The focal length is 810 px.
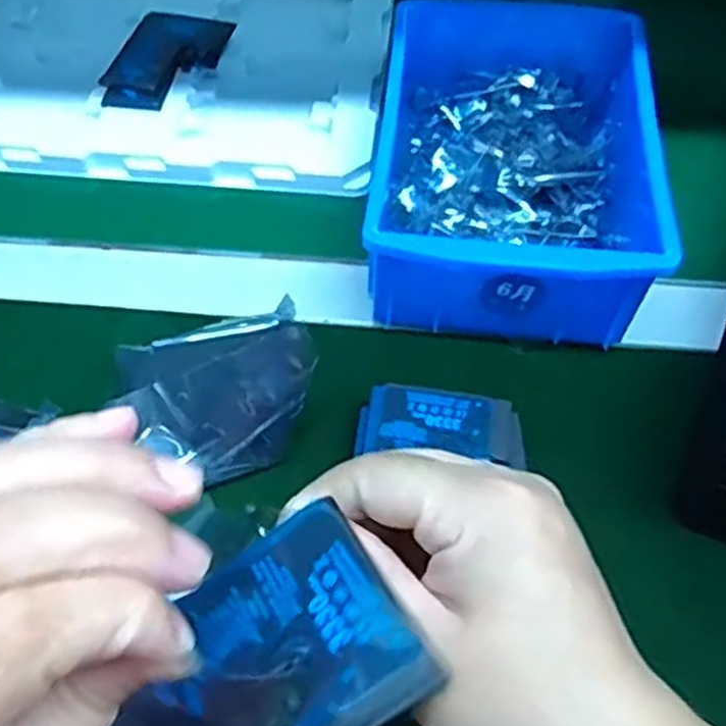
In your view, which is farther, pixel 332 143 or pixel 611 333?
pixel 332 143

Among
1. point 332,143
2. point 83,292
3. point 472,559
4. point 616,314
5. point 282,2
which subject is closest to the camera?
point 472,559

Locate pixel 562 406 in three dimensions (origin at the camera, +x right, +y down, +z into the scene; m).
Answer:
(0.093, 0.021, 0.391)

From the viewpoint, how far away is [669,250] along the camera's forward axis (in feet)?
1.164

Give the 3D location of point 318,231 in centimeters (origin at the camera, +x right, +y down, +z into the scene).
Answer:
(-2.7, -7.6, 47.9)

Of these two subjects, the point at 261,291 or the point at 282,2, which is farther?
the point at 282,2

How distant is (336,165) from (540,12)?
14.0cm

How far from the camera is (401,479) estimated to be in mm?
212

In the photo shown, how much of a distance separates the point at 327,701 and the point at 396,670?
0.018 m

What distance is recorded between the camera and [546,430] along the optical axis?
0.382 metres

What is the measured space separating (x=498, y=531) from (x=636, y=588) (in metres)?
0.156

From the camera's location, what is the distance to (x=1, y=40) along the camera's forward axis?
54.5 centimetres

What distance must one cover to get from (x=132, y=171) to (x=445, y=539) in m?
0.345

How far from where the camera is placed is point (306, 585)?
0.207m

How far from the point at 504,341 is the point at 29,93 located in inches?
13.45

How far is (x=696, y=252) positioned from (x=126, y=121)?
0.333 m

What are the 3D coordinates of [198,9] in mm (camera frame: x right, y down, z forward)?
(-112, -237, 557)

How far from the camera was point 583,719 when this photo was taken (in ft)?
0.607

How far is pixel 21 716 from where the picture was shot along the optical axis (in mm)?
148

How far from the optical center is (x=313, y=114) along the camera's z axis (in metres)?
0.498

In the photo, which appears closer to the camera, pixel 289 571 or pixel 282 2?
pixel 289 571

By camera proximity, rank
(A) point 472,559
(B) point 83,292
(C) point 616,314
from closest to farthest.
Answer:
1. (A) point 472,559
2. (C) point 616,314
3. (B) point 83,292

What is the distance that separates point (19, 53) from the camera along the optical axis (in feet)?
1.766
